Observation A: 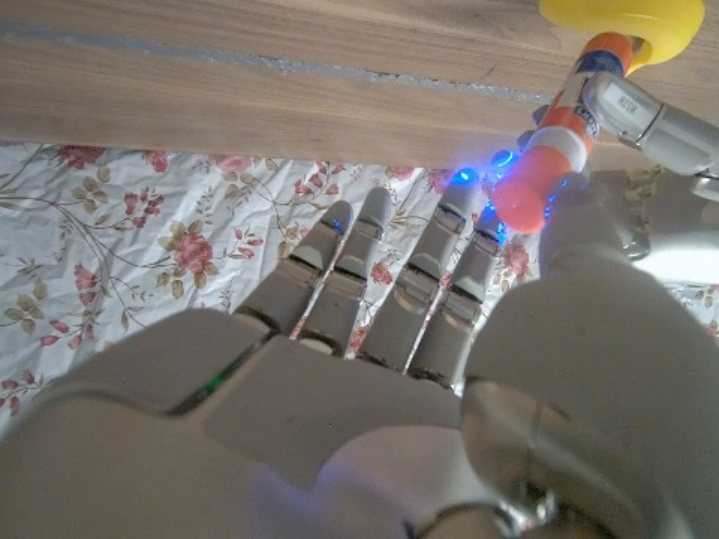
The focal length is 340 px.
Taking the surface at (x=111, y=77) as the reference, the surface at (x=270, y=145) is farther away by 16.1 cm.
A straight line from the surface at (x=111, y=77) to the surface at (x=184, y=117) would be 8.6 cm long.
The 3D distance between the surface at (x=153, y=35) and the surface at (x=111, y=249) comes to 34.9 cm.
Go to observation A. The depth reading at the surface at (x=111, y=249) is 56.0 cm.
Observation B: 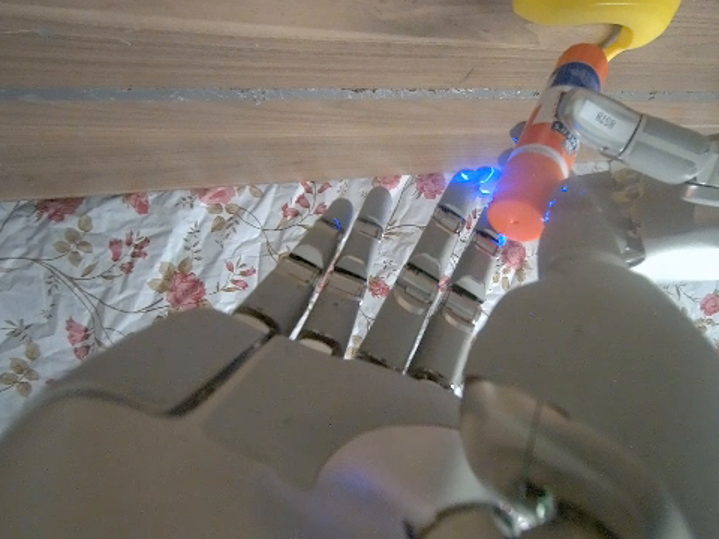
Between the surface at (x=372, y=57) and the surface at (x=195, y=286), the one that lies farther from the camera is the surface at (x=195, y=286).
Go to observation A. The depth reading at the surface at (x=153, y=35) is 31.2 cm.
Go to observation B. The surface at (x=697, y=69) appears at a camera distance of 36.5 cm.
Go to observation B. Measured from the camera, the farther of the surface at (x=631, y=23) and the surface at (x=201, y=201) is the surface at (x=201, y=201).
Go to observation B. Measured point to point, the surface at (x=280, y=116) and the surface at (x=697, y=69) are 50.6 cm apart.
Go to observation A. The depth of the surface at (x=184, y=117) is 45.5 cm.
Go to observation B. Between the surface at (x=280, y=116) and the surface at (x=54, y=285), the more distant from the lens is the surface at (x=54, y=285).
